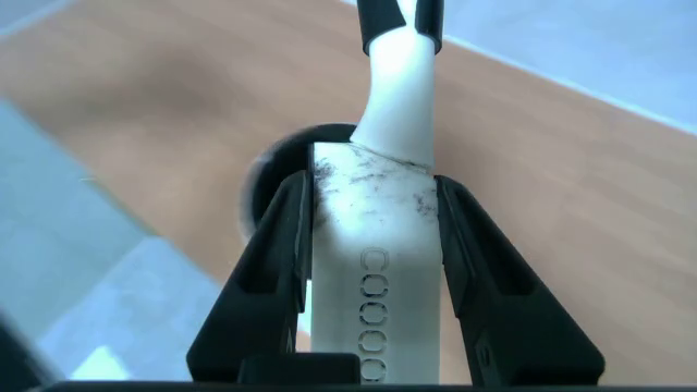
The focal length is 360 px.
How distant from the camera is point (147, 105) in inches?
24.28

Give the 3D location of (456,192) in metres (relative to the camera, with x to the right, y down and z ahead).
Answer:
(0.036, -0.001, 0.115)

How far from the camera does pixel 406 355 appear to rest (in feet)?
0.39

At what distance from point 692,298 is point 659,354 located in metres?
0.08

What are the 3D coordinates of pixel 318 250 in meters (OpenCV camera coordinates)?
(-0.009, 0.019, 0.120)

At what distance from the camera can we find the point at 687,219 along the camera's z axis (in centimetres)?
45.0

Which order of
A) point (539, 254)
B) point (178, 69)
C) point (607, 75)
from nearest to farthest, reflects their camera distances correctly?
point (539, 254)
point (607, 75)
point (178, 69)

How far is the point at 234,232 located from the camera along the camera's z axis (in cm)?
47.1

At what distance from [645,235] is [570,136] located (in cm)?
16.7

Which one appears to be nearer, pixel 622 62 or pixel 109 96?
pixel 622 62

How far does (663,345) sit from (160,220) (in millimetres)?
614

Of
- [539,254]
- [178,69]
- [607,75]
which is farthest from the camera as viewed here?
[178,69]

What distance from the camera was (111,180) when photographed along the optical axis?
1.743 ft

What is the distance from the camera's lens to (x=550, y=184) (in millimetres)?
486

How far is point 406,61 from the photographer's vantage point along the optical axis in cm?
12.3

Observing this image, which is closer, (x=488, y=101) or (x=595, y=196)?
(x=595, y=196)

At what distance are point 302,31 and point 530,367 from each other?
0.74 m

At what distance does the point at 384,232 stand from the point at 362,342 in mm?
37

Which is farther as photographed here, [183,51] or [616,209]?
[183,51]

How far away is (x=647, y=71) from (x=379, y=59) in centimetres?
58.7

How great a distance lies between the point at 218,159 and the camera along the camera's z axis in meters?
0.54

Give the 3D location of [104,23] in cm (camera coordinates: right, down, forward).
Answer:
(-52.2, -37.1, 76.8)

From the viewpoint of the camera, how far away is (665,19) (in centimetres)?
45.7
